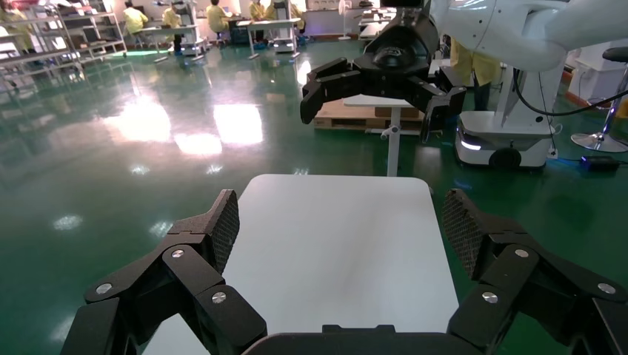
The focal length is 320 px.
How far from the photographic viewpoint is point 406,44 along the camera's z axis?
1.050 feet
